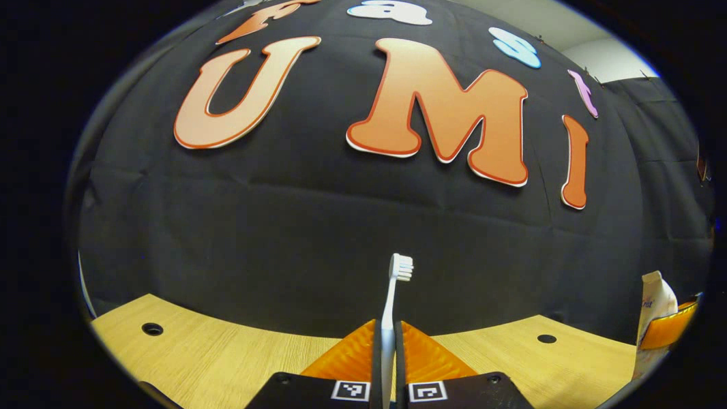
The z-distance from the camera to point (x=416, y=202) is 36.0 cm.
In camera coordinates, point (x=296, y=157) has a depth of 33.3 cm.
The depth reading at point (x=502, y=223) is 38.4 cm.
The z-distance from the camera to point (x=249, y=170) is 32.5 cm.
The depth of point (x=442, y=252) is 37.4 cm.
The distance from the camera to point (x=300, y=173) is 33.6 cm.
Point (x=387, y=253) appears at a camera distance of 36.2 cm.
